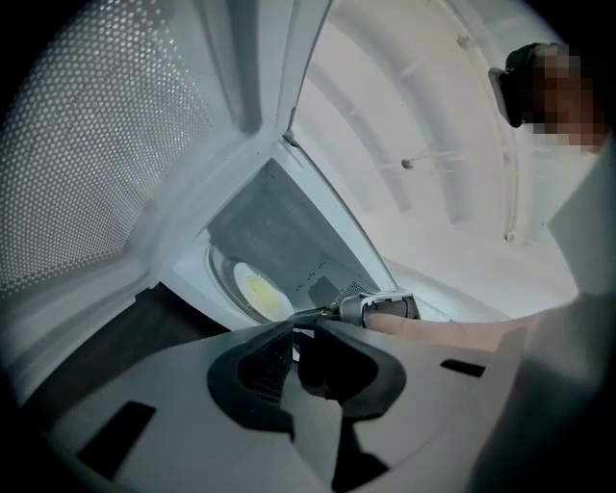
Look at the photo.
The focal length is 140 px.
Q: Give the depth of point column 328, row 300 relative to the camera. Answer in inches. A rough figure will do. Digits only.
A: 13
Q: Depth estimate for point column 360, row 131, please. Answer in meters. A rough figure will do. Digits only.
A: 2.40
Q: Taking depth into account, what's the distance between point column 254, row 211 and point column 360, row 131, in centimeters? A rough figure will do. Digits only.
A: 330
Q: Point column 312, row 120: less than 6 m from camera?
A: Yes.
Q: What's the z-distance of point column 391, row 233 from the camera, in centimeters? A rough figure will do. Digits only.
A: 334
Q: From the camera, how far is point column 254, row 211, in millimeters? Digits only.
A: 379
